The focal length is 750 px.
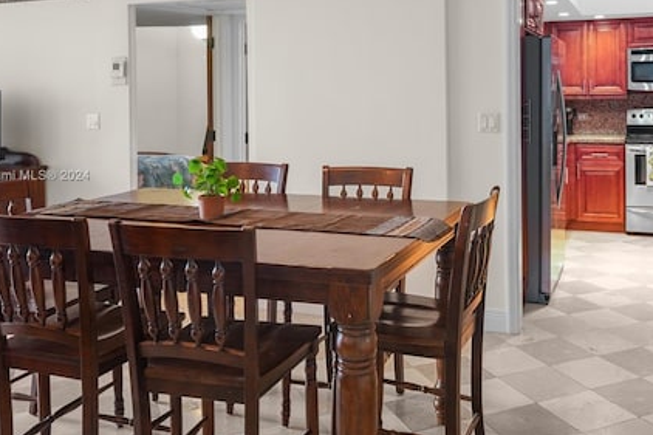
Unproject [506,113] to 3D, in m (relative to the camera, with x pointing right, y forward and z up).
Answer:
(0.97, 3.96, 0.56)

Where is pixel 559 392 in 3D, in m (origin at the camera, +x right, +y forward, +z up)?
(0.99, 3.15, -0.74)

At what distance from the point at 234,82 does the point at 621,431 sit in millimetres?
4911

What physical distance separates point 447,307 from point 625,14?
227 inches

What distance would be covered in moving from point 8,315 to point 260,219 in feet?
2.83

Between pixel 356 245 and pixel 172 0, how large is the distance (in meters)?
3.20

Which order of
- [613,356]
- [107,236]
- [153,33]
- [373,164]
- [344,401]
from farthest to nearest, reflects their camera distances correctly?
[153,33], [373,164], [613,356], [107,236], [344,401]

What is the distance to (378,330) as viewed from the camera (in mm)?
2316

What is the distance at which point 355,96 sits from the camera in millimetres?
4278

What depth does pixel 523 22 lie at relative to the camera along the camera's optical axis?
168 inches

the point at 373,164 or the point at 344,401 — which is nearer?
the point at 344,401

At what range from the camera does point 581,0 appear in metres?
6.44

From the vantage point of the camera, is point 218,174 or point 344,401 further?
point 218,174

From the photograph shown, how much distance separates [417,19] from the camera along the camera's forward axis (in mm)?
4060

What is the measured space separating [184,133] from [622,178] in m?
5.33

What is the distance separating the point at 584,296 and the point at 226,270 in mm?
3382

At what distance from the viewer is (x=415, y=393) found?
3.20m

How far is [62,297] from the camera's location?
2095 mm

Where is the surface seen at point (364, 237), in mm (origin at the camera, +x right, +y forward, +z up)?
(117, 2298, -61)

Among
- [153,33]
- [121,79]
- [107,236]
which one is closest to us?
[107,236]

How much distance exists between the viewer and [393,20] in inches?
162

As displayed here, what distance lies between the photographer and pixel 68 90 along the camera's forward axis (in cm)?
528

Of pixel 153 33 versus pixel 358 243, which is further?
pixel 153 33
